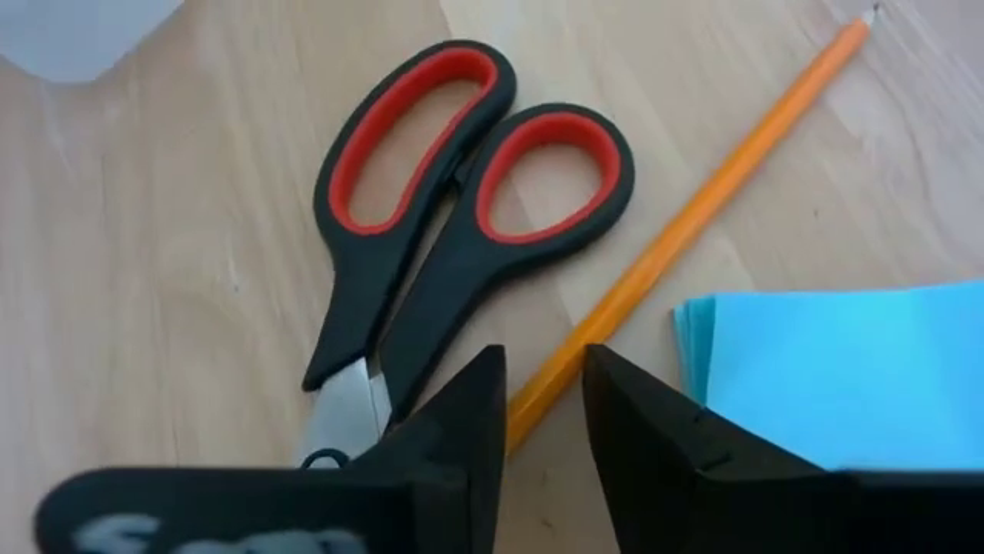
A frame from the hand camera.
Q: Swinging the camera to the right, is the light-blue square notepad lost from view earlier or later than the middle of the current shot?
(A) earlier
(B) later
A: (B) later
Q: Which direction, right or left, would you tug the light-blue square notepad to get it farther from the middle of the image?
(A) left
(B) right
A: (B) right
